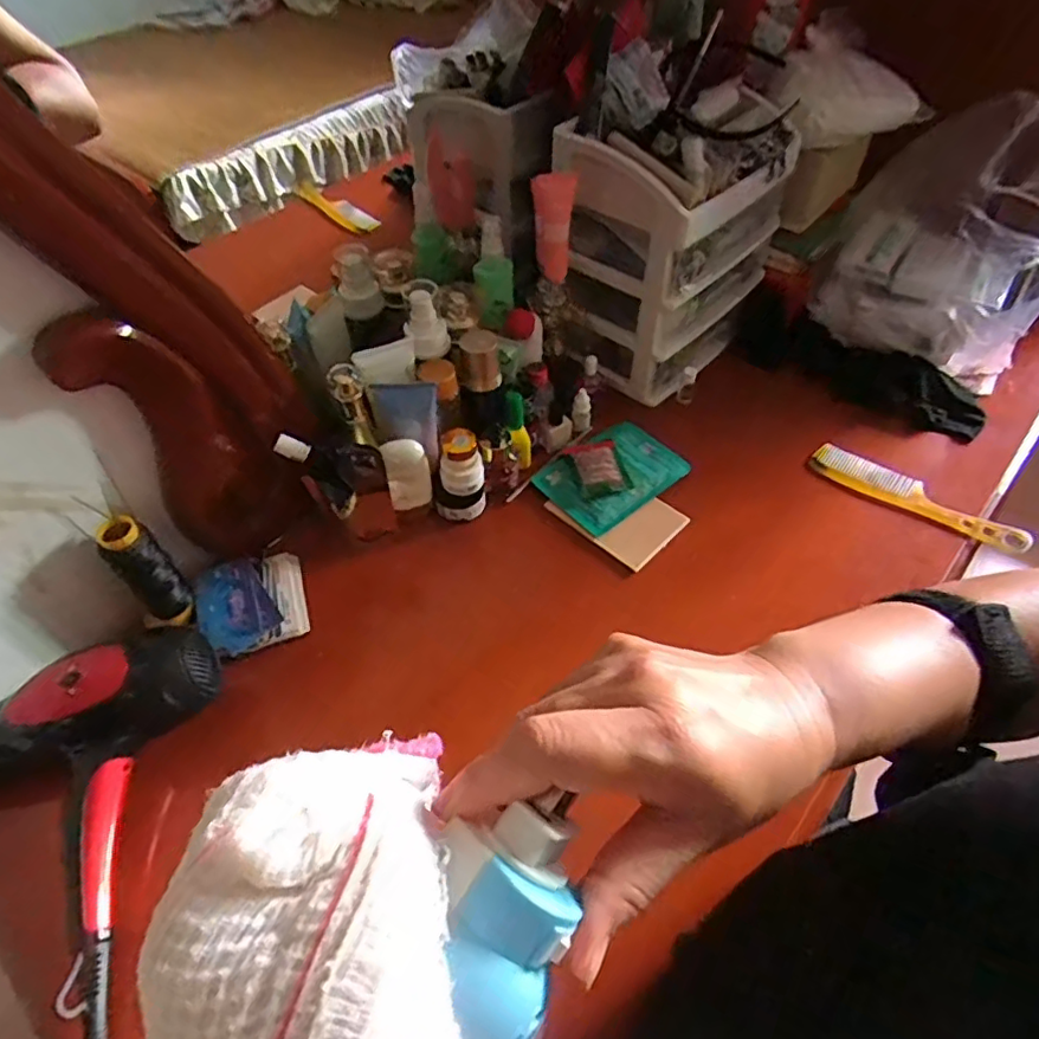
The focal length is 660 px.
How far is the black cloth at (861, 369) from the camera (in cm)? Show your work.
Edge pixels: (741, 312), (980, 433)
Real size ≈ 31.7 cm
Size in pixels = √((980 − 741)² + (433 − 312)²) = 268 px
Depth = focal length × real size ÷ size in pixels = 660 × 31.7 ÷ 268 = 78.1 cm
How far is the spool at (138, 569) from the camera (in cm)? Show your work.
Edge pixels: (105, 519), (189, 623)
Real size ≈ 11.5 cm
Size in pixels = √((189 − 105)² + (623 − 519)²) = 134 px
Depth = focal length × real size ÷ size in pixels = 660 × 11.5 ÷ 134 = 56.6 cm
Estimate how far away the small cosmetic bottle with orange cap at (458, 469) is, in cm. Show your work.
Edge pixels: (460, 427), (460, 522)
Real size ≈ 9.5 cm
Size in pixels = 522 − 427 = 95 px
Depth = focal length × real size ÷ size in pixels = 660 × 9.5 ÷ 95 = 66.0 cm
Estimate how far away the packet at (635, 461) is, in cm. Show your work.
Edge pixels: (532, 483), (690, 467)
Real size ≈ 17.0 cm
Size in pixels = √((690 − 532)² + (483 − 467)²) = 159 px
Depth = focal length × real size ÷ size in pixels = 660 × 17.0 ÷ 159 = 70.6 cm
